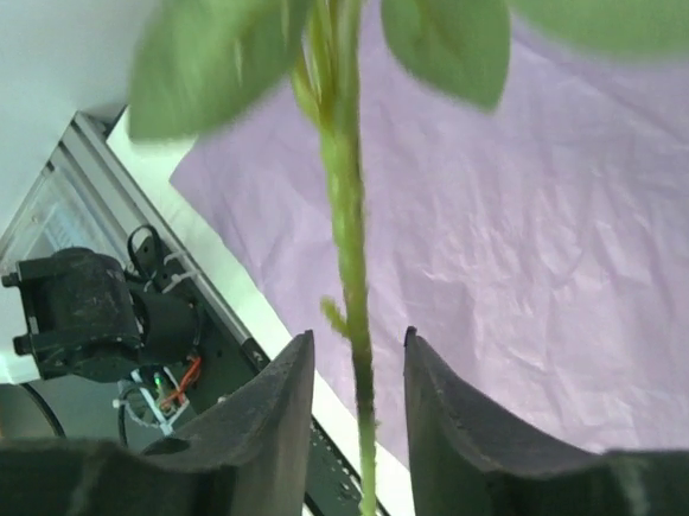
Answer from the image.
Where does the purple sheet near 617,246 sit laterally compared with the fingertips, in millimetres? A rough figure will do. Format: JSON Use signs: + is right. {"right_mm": 155}
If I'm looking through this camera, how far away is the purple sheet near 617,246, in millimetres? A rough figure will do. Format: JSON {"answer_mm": 310}
